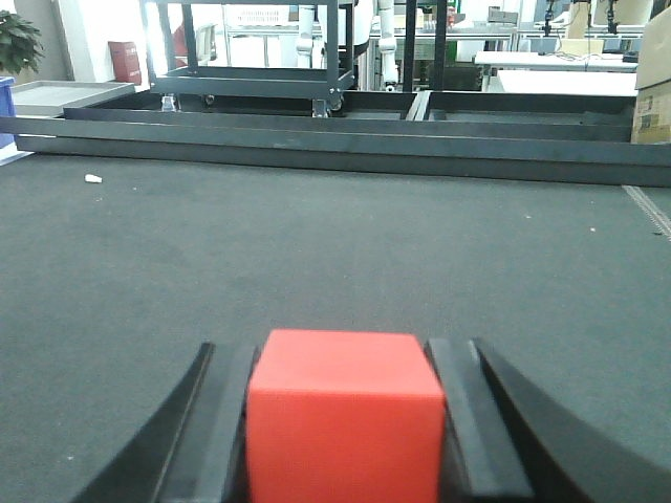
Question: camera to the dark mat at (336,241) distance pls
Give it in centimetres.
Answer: About 76.4 cm.

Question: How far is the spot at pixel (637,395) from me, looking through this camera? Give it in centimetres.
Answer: About 47.3 cm.

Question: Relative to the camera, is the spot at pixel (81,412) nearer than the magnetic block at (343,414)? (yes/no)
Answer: No.

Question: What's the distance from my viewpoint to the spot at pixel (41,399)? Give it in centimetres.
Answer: About 47.7 cm.

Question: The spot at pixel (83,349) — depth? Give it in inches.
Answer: About 21.3 in.

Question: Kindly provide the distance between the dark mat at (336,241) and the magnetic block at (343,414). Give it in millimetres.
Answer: About 679 mm.

